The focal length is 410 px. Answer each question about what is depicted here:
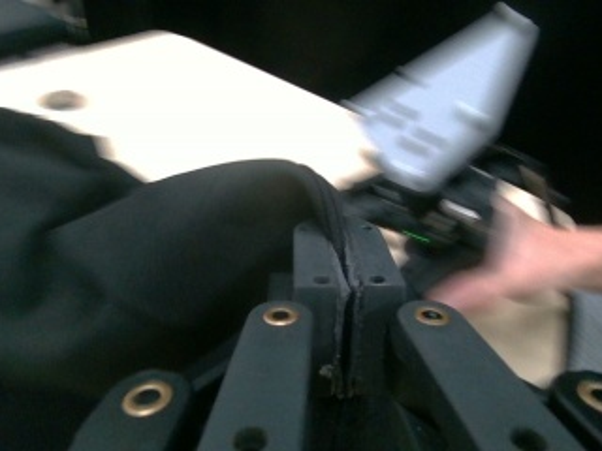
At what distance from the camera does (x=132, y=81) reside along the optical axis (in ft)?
1.57

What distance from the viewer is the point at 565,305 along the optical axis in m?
0.35

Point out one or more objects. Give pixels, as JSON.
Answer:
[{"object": "black garment", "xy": [85, 273]}]

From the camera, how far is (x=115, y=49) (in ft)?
1.74

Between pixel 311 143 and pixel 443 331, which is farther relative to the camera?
pixel 311 143

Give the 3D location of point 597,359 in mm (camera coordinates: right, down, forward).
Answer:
(228, 104, 316)

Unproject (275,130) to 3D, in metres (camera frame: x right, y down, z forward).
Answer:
(-0.029, -0.108, 0.466)

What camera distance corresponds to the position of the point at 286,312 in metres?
0.07

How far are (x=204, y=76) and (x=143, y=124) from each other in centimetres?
14.8

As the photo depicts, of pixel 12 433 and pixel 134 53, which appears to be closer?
pixel 12 433

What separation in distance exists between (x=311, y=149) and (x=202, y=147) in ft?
0.39

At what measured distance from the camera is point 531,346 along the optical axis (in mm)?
313

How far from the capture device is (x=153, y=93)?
47.0cm

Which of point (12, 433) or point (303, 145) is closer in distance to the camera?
point (12, 433)

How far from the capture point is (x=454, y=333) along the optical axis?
0.218ft

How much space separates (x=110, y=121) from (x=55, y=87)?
8.7 centimetres

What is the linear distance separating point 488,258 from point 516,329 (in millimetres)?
111

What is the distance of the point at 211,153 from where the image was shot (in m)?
0.41
